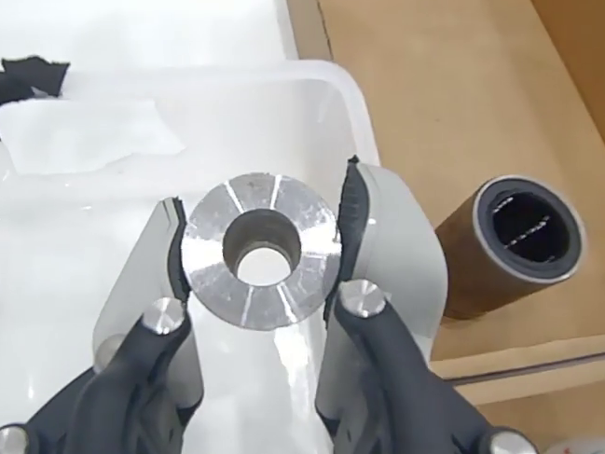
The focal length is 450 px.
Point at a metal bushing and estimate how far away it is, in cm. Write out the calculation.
Position in the image: (245, 213)
Edges: (261, 172), (261, 330)
Size in pixels = 330 − 172 = 158 px
Real size ≈ 3.9 cm
Distance = focal length × real size ÷ size in pixels = 450 × 3.9 ÷ 158 = 11.1 cm
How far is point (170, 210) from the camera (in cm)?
11.5
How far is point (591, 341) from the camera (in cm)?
17.2
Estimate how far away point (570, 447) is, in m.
0.18
